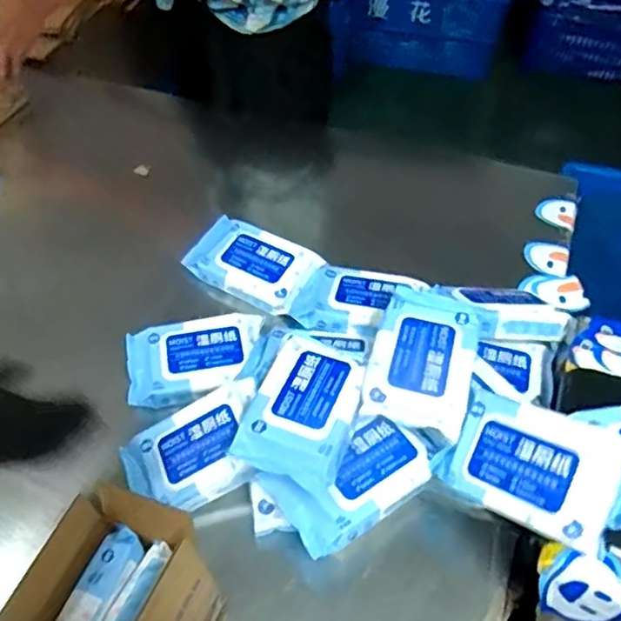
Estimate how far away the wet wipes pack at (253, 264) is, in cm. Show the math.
Opposite edges: (200, 239), (301, 287)
Physical size ~ 15.9 cm
Size in the image = sqrt((301 - 200)**2 + (287 - 239)**2) = 112 px
Focal length ~ 630 px
Distance from the camera = focal length * physical size / size in the image = 630 * 15.9 / 112 = 89.4 cm
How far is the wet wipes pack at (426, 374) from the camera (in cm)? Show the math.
Opposite edges: (444, 296), (405, 426)
Physical size ~ 14.9 cm
Size in the image = sqrt((444 - 405)**2 + (426 - 296)**2) = 136 px
Distance from the camera = focal length * physical size / size in the image = 630 * 14.9 / 136 = 69.0 cm
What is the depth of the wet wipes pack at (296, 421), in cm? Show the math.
Opposite edges: (330, 346), (277, 474)
Physical size ~ 14.6 cm
Size in the image = sqrt((330 - 277)**2 + (474 - 346)**2) = 139 px
Distance from the camera = focal length * physical size / size in the image = 630 * 14.6 / 139 = 66.2 cm
